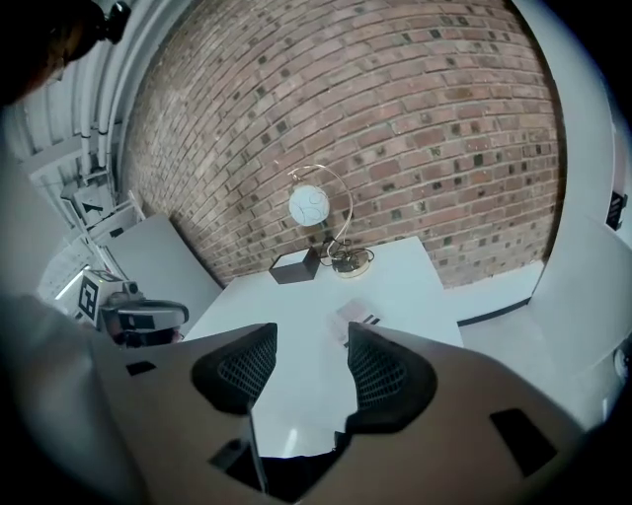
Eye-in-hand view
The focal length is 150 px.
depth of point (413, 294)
13.7 inches
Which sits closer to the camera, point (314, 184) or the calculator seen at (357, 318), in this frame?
The calculator seen at (357, 318)
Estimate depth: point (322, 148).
18.1 inches
